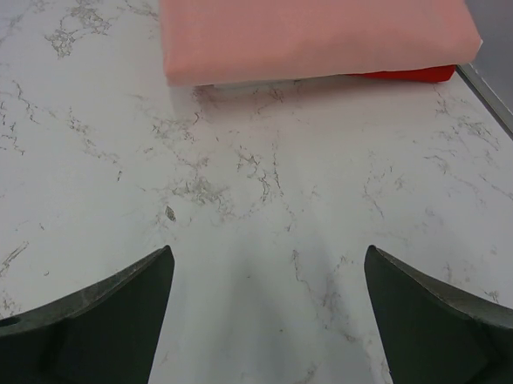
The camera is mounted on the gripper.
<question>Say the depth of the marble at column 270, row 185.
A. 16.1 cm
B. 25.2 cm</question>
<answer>B. 25.2 cm</answer>
